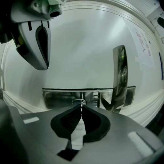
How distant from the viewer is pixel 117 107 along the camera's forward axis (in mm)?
66

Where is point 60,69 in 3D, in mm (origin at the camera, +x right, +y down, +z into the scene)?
(-65, -37, 135)

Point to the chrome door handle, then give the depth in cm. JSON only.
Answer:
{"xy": [119, 75], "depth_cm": 6.8}

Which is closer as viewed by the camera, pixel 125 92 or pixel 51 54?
pixel 125 92

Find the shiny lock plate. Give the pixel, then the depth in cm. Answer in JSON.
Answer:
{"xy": [59, 98], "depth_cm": 13.2}

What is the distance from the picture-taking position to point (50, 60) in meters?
0.132

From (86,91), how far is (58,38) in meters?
0.196

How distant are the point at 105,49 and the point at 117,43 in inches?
2.50

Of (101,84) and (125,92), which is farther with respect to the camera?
(101,84)

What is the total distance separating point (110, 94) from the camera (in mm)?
118

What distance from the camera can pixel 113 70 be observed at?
12.9 cm

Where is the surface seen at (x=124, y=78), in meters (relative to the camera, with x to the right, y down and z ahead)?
(0.066, -0.005, 0.060)

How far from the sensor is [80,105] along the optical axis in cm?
10.5

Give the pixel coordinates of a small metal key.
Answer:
(82,104)

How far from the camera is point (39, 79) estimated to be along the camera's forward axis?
0.138m

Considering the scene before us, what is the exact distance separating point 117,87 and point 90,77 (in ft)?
0.254

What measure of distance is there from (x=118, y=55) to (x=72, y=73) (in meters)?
0.117

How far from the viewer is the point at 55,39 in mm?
124

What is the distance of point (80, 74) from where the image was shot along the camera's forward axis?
0.440 feet
